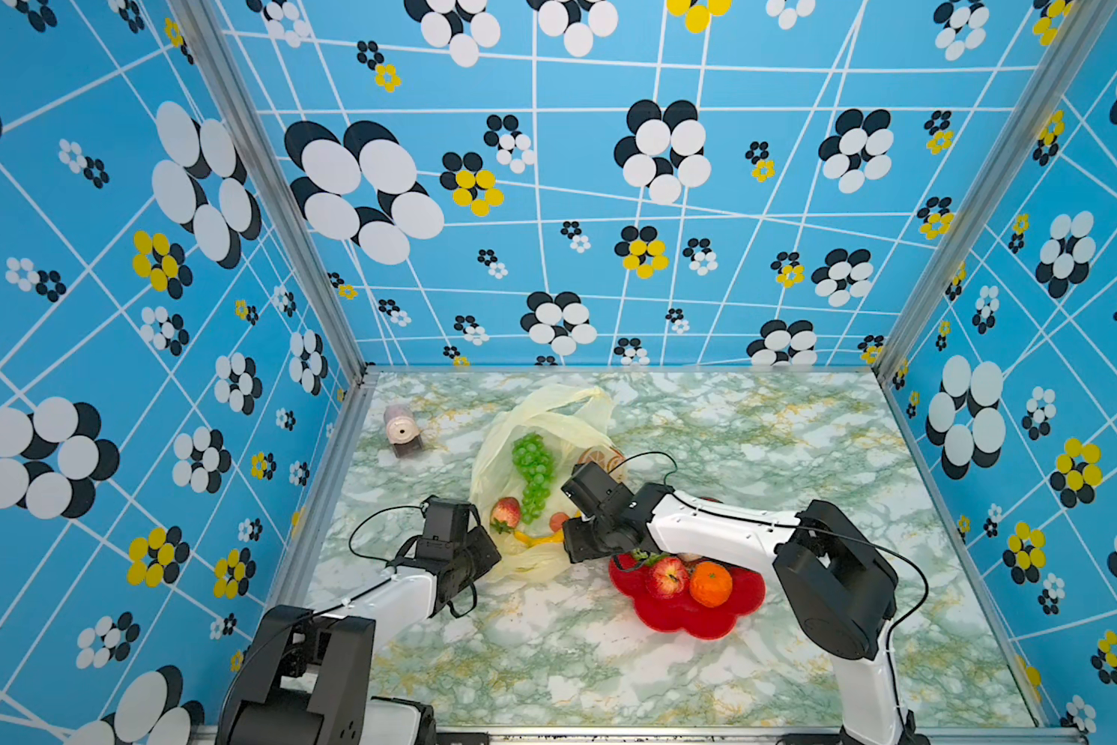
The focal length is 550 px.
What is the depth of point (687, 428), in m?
1.126
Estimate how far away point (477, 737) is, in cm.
76.9
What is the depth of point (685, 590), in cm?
85.5
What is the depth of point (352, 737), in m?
0.458
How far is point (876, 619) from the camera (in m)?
0.517
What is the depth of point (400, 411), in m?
1.038
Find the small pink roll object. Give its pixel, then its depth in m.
(401, 424), 1.022 m
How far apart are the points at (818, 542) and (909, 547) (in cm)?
52.0
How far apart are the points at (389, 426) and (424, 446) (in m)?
0.095
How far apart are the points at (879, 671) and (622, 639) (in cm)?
39.5
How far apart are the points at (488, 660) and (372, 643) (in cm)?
40.5
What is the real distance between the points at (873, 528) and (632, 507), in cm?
54.3
